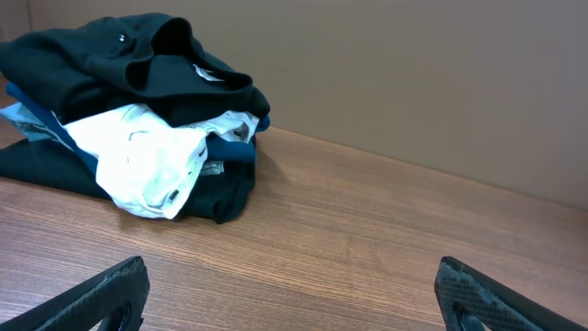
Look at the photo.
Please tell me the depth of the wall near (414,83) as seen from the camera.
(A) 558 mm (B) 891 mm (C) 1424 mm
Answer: A
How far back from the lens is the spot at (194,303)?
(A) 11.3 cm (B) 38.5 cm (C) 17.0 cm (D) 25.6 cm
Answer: D
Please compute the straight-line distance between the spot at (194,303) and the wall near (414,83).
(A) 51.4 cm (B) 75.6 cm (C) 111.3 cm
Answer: A
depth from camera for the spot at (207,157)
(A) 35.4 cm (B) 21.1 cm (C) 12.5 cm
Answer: A
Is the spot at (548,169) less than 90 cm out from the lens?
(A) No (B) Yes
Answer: B
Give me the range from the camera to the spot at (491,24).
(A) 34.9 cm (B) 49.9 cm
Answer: B
